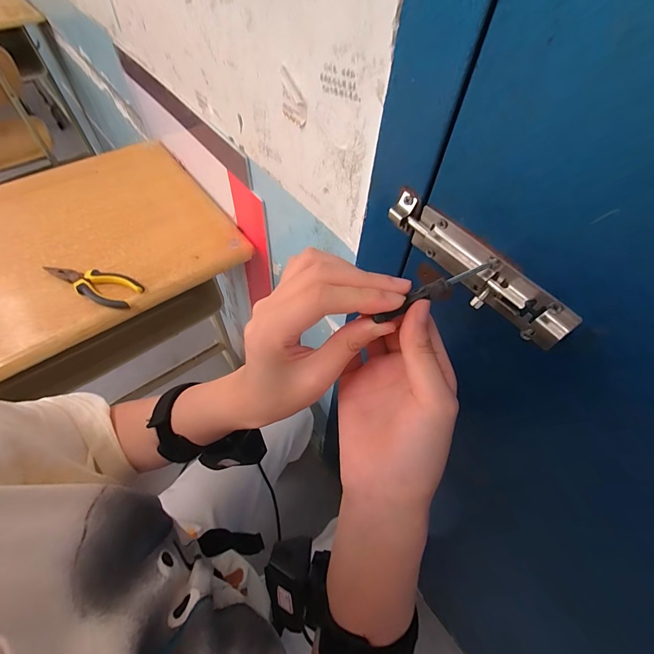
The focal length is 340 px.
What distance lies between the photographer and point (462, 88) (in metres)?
0.189

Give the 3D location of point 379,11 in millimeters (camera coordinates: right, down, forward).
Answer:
(34, -201, 217)

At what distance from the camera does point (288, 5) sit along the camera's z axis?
0.917 feet

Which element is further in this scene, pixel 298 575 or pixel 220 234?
pixel 220 234

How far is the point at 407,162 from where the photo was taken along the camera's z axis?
24.2cm

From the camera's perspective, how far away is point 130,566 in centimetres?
22.9

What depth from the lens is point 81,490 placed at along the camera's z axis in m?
0.240

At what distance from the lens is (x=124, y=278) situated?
0.524 m

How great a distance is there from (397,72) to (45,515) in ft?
1.162

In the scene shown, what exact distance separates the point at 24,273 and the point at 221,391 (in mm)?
497

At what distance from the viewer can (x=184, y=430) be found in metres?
0.282

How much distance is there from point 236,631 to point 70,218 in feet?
2.214

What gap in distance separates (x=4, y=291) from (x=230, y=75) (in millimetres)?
463

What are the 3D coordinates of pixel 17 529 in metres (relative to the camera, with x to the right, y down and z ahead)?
(-0.180, 0.117, 0.197)

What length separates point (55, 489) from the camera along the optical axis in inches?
8.89

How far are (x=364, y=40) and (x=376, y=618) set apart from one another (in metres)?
0.387

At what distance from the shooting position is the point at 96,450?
298mm

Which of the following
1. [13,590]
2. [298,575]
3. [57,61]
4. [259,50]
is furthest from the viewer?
[57,61]

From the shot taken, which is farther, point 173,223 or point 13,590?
point 173,223

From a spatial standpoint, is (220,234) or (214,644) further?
(220,234)

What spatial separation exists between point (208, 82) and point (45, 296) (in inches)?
15.52

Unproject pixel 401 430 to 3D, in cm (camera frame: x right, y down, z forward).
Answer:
(4.0, 5.6, 18.4)

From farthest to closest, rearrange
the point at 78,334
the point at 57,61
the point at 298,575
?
the point at 57,61 > the point at 78,334 > the point at 298,575
